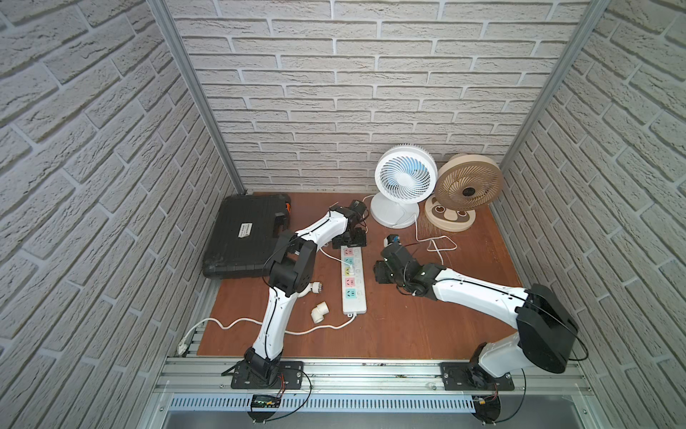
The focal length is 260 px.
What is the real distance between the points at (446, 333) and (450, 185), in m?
0.502
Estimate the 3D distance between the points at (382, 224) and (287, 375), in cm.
63.9
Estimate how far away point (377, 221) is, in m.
1.110
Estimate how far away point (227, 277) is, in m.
0.915
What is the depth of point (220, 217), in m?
1.045
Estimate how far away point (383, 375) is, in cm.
77.1
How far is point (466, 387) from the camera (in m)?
0.744
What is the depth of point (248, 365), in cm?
66.1
